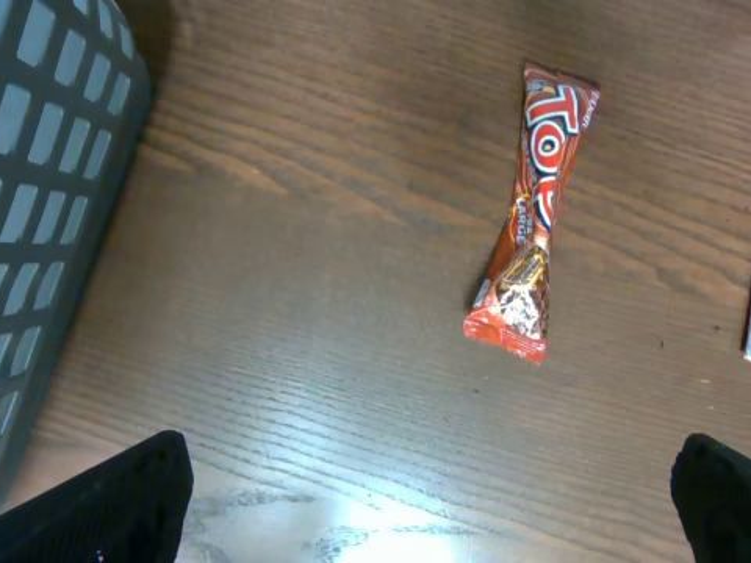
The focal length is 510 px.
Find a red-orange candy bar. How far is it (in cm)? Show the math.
Position in the image: (507, 318)
Edge pixels: (502, 346), (567, 75)
Size in the image = √((567 − 502)² + (346 − 75)²) = 279 px
Physical size ≈ 17.1 cm
Distance from the camera = focal length × physical size / size in the image = 510 × 17.1 / 279 = 31.3 cm
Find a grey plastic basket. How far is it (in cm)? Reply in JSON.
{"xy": [38, 88], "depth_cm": 20.3}
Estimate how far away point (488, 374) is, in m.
0.33
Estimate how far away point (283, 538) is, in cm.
32.3
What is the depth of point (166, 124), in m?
0.32
